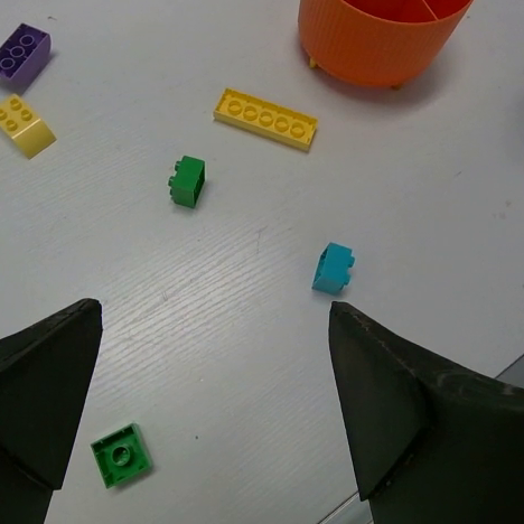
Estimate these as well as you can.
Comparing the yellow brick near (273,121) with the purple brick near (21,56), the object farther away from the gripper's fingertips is the purple brick.
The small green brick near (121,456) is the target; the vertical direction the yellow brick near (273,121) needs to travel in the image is down.
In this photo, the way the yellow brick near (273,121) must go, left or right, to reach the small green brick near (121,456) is left.
